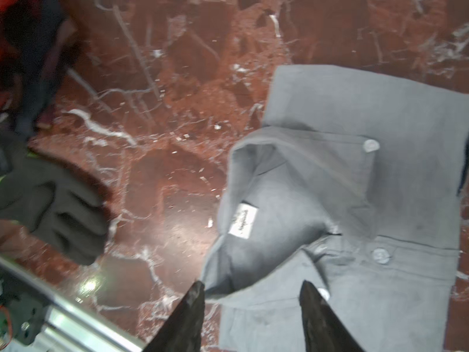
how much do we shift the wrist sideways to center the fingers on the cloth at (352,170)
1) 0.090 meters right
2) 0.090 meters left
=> 1
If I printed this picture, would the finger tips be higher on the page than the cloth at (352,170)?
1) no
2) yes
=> 1
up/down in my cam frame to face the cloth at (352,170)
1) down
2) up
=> 2
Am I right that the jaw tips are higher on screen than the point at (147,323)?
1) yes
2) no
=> 1
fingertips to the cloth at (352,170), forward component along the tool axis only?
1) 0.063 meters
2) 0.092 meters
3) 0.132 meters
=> 2
